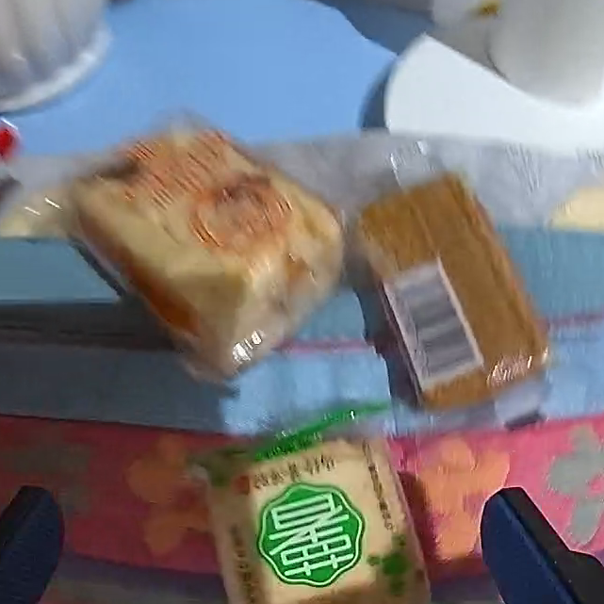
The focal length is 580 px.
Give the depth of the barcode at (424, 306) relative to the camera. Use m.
0.144 m
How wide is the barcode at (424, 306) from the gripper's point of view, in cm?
1.7 cm
